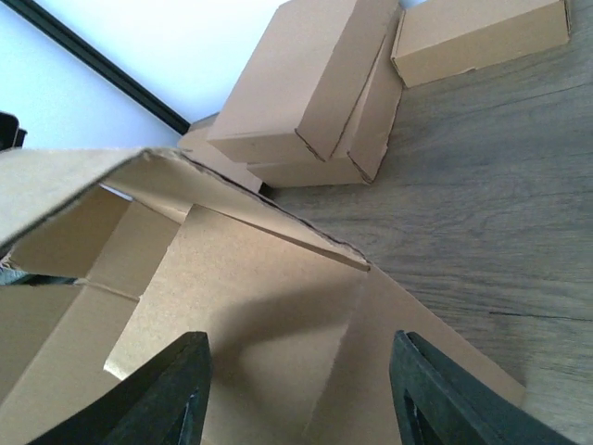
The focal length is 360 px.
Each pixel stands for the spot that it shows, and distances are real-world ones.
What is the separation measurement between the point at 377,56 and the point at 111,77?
0.629m

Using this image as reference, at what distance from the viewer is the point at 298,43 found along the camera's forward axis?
18.85 inches

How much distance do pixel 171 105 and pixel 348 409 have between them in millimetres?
915

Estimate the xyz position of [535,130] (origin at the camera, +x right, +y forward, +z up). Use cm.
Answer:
(24.1, 35.9, 9.3)

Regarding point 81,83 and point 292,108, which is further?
point 81,83

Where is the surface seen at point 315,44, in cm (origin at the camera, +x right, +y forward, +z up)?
(2.6, 44.9, 22.2)

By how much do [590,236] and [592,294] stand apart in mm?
48

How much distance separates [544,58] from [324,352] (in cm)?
44.3

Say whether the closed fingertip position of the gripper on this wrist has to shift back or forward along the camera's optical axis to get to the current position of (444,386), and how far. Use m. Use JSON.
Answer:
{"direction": "back", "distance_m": 0.028}

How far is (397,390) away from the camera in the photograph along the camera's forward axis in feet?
0.313

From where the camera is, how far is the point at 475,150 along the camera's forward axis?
15.34 inches

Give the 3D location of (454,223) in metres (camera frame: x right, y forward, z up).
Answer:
(0.163, 0.367, -0.001)

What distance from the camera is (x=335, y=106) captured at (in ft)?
1.396

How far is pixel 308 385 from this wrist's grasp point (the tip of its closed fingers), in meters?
0.012

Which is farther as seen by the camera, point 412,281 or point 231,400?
point 412,281

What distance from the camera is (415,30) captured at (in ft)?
1.505

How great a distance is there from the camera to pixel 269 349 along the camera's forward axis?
108mm

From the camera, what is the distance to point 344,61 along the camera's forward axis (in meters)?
0.430

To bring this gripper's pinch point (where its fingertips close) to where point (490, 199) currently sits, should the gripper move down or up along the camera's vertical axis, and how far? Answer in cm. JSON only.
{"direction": "up", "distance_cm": 5.7}

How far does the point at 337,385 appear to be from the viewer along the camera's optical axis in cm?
10.3

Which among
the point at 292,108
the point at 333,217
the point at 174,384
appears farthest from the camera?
the point at 333,217

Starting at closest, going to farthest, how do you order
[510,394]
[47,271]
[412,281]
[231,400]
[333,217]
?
1. [231,400]
2. [47,271]
3. [510,394]
4. [412,281]
5. [333,217]

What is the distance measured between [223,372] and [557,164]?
1.182 ft

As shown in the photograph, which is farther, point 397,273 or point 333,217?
point 333,217

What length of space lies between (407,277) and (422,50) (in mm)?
277

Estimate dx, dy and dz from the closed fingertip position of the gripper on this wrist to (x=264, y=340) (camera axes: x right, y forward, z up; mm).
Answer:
(-11, 14, -1)

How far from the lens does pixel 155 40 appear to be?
714 millimetres
